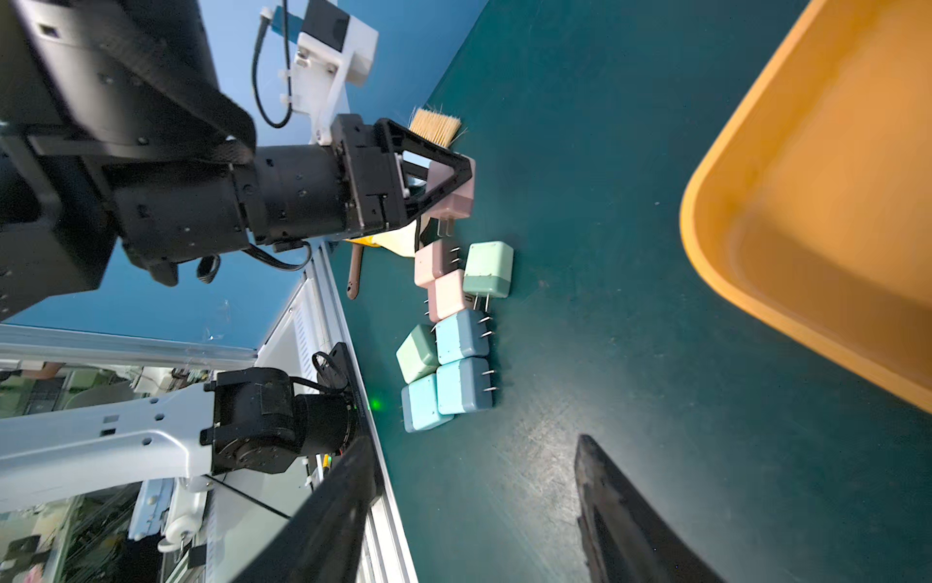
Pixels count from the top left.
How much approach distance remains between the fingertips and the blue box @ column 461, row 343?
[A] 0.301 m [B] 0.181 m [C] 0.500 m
B
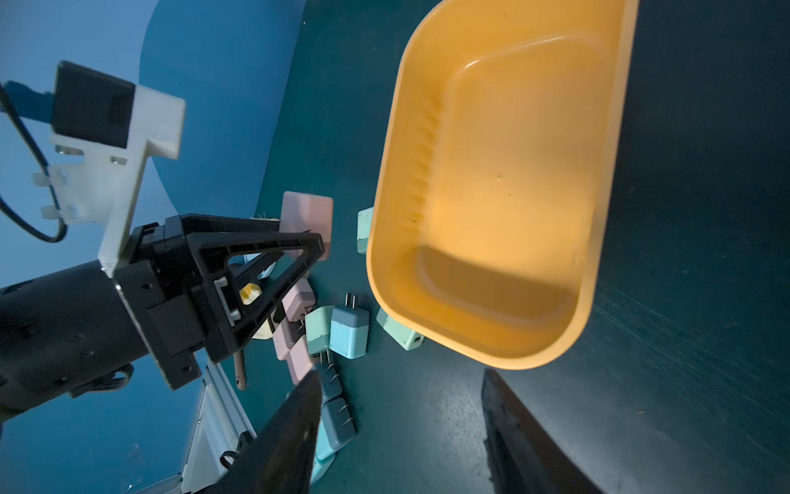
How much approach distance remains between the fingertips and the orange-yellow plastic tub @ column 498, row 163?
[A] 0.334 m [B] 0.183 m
B
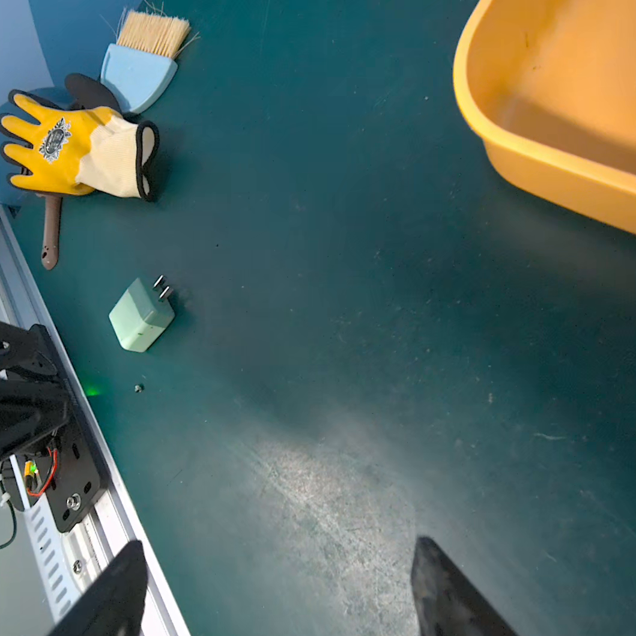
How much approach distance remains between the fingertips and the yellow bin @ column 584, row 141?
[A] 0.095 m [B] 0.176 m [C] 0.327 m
B
